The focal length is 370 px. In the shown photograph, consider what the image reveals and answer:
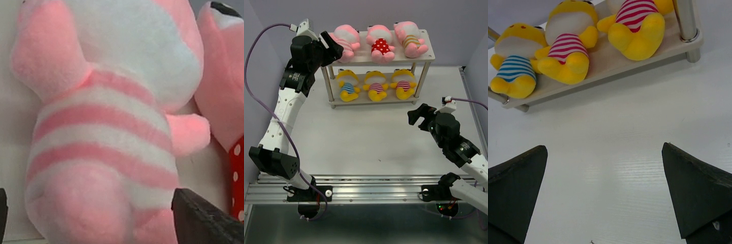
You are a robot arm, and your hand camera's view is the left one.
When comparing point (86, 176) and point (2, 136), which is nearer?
point (86, 176)

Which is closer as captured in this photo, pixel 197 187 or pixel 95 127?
pixel 95 127

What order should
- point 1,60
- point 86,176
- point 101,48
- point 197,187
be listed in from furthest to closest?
point 197,187, point 1,60, point 101,48, point 86,176

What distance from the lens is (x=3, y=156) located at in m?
0.192

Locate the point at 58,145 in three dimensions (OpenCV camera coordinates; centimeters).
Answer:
(-2.7, 1.0, 15.4)

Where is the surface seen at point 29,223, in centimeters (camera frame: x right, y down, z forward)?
(-4.7, 5.2, 18.2)

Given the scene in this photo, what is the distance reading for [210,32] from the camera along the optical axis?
10.93 inches

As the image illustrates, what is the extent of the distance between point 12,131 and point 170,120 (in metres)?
0.087

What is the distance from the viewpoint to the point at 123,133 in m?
0.159

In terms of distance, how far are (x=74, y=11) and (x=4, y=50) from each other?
0.079m

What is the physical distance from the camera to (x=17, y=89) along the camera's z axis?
216 millimetres

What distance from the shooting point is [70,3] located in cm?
16.4

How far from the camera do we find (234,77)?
0.826ft

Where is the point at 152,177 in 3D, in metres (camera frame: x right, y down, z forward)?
(0.013, 0.025, 0.162)

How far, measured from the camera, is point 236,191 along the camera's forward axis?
26.1 cm

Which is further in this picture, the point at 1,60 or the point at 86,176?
the point at 1,60

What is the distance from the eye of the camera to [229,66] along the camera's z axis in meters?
0.256

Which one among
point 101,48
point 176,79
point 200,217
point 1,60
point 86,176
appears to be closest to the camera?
point 200,217

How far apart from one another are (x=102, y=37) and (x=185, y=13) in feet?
0.158

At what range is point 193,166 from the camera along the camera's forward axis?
0.274m

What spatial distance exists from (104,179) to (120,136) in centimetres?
2.1

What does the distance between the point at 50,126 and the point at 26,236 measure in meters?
0.061

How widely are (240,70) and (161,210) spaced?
13.0 cm
